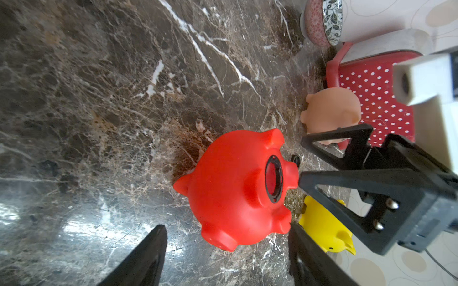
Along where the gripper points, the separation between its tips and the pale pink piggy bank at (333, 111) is 0.253 m.
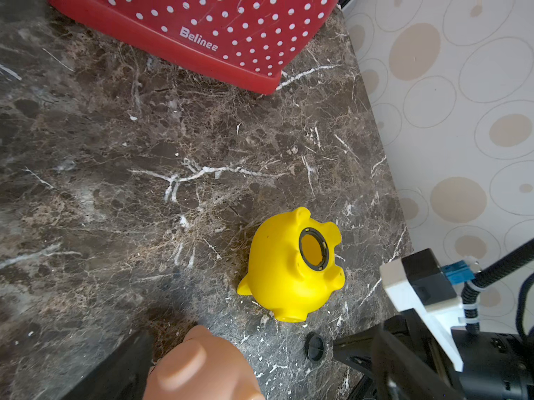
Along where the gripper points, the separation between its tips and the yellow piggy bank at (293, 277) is 0.120 m.
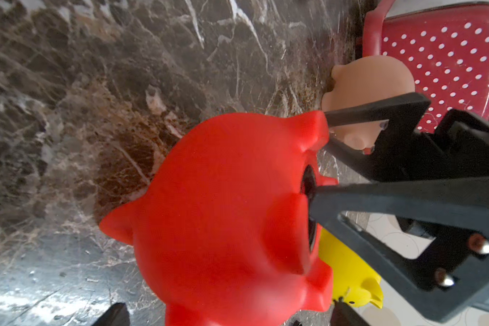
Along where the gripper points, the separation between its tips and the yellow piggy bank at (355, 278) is 0.196 m.
